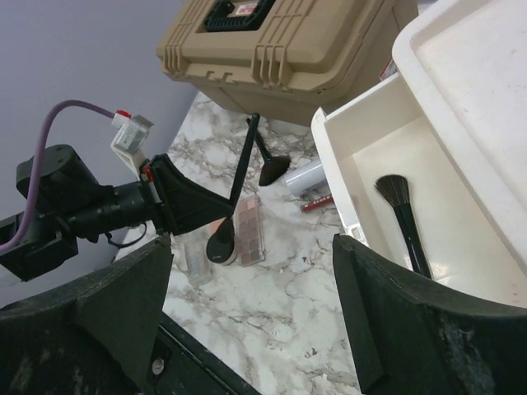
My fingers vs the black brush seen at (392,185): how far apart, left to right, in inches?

4.8 in to the right to line up with the black brush seen at (392,185).

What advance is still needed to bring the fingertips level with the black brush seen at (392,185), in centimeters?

About 11.9 cm along the axis.

